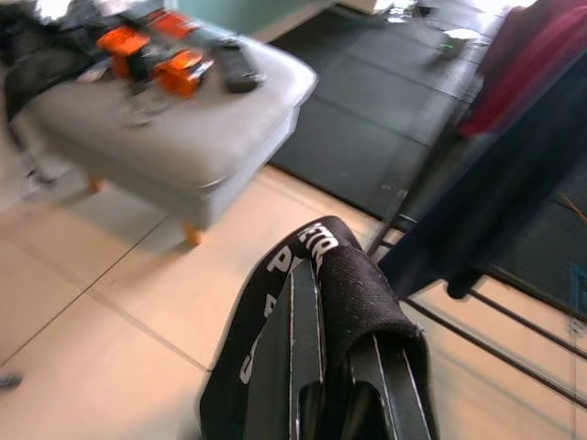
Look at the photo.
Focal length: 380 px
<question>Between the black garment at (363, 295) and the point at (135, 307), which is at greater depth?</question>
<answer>The point at (135, 307)</answer>
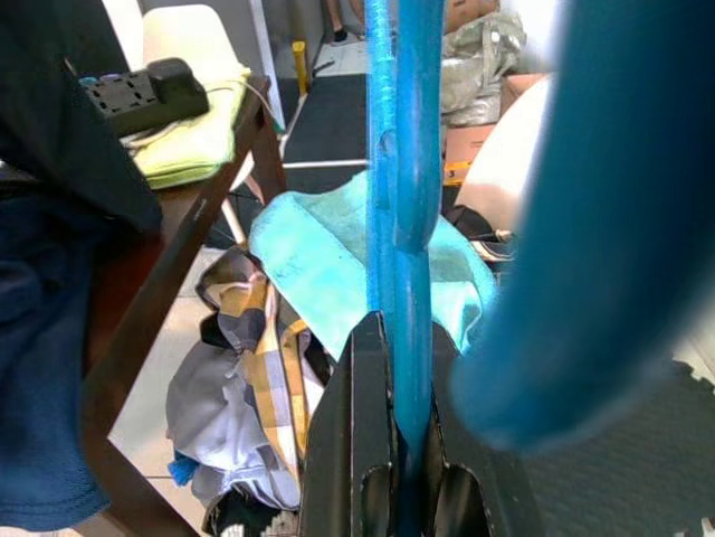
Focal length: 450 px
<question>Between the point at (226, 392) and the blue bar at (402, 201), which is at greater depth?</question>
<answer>The point at (226, 392)</answer>
